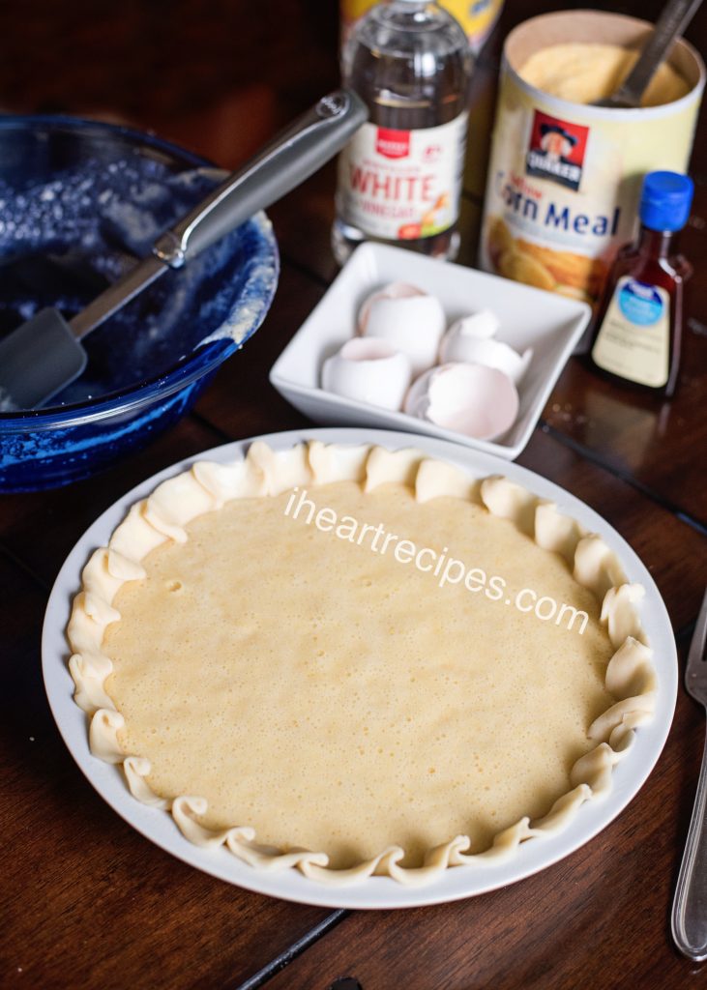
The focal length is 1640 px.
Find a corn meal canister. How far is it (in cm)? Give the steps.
Position in the image: (577, 148)
Edges: (534, 284), (621, 16)
Apparent size = sqrt((621 - 534)^2 + (284 - 16)^2) = 282 px
Actual size: about 14.5 cm
Distance = focal length * actual size / apparent size = 1640 * 14.5 / 282 = 84.3 cm
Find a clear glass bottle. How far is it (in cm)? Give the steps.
Position in the image: (646, 294)
Edges: (630, 383), (669, 173)
Apparent size = sqrt((669 - 630)^2 + (383 - 173)^2) = 214 px
Actual size: about 10.6 cm
Distance = focal length * actual size / apparent size = 1640 * 10.6 / 214 = 81.2 cm
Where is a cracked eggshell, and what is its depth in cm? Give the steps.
Position in the image: (465, 400)
Edges: (408, 393), (516, 407)
Apparent size = sqrt((516 - 408)^2 + (407 - 393)^2) = 109 px
Actual size: about 5.3 cm
Distance = focal length * actual size / apparent size = 1640 * 5.3 / 109 = 79.7 cm
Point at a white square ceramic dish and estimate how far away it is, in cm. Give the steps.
Position in the image: (457, 300)
Edges: (285, 347), (582, 330)
Apparent size = sqrt((582 - 285)^2 + (347 - 330)^2) = 297 px
Actual size: about 15.2 cm
Distance = focal length * actual size / apparent size = 1640 * 15.2 / 297 = 83.9 cm
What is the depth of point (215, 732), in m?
0.663
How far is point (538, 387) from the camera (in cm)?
80.7
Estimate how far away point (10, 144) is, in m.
0.874
